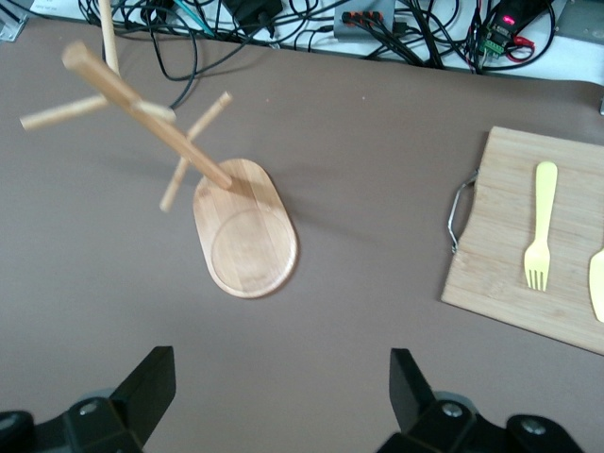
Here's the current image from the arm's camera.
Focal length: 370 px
Compute the depth of the point at [290, 320] in camera coordinates. A rough figure will do.
=> 494 mm
Estimate depth: the point at [201, 284]. A rough figure will do.
=> 540 mm
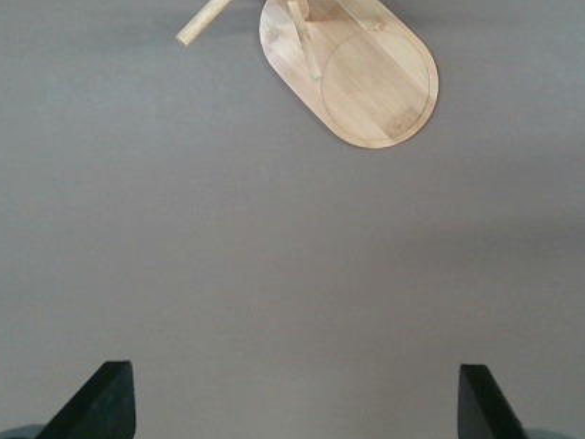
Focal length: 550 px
Compute the depth of the point at [252, 53] in camera coordinates. A rough figure will do.
=> 612 mm
Estimate depth: the point at [497, 94]. A rough figure will do.
=> 595 mm
